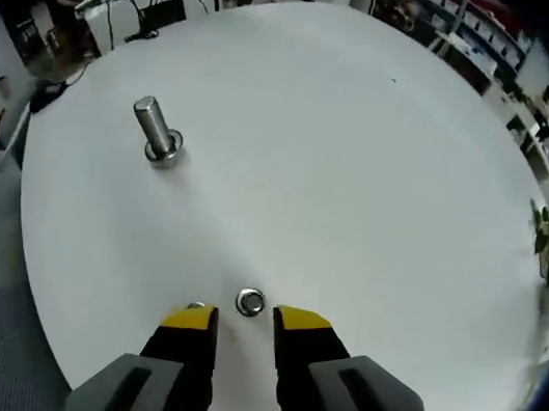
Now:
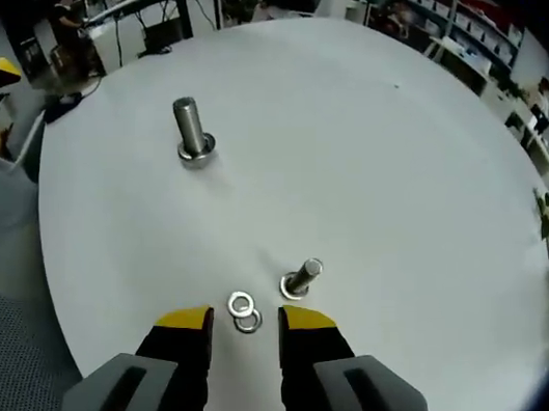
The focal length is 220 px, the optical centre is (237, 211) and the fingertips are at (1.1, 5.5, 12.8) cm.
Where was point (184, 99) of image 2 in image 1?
[145, 99]
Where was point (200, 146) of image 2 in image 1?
[167, 146]
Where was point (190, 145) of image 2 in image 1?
[156, 145]
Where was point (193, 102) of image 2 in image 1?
[155, 102]
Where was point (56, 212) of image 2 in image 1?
[36, 209]
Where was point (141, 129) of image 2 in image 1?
[116, 123]
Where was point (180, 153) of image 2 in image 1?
[147, 152]
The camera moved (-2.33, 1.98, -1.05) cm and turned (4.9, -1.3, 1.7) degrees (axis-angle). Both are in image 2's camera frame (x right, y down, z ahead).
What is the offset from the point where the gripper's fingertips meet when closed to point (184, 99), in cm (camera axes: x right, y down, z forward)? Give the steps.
Match in image 1: (145, 99)
Lens distortion: too large to triangulate
Depth: about 15.5 cm
Right of the camera: about -4.2 cm
Down from the camera: about -8.9 cm
From the fingertips = (right, down, depth) - fingertips = (-4.2, -8.9, 15.5) - (1.1, 5.5, 12.8) = (-5.3, -14.4, 2.7) cm
Between the fingers? no
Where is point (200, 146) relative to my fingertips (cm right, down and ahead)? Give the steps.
Match in image 1: (167, 146)
Lens distortion: too large to triangulate
Depth: about 18.9 cm
Right of the camera: about -3.3 cm
Down from the camera: about -5.8 cm
From the fingertips = (right, down, depth) - fingertips = (-3.3, -5.8, 18.9) - (1.1, 5.5, 12.8) = (-4.4, -11.3, 6.1) cm
Between the fingers? no
